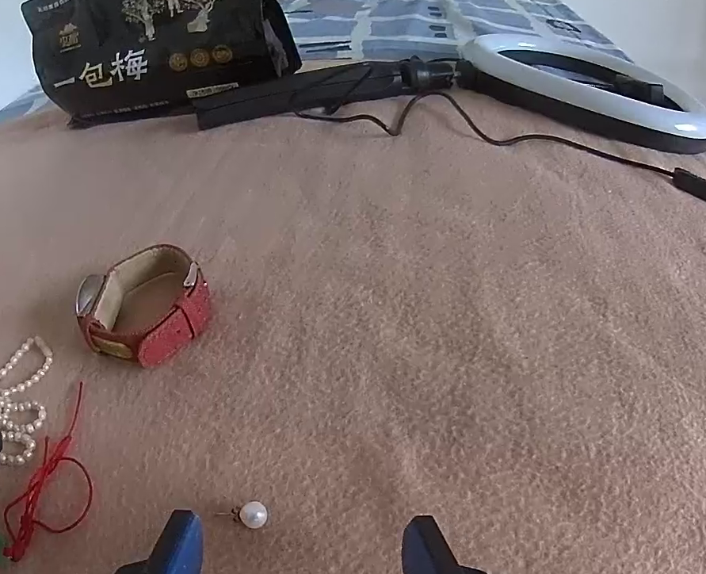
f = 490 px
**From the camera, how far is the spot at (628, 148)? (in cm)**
32.5

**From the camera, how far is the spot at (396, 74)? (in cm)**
37.3

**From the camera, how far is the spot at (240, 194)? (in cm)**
27.9

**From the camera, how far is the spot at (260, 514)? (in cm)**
13.5

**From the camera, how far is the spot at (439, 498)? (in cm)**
14.1

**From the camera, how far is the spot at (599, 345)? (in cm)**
18.5

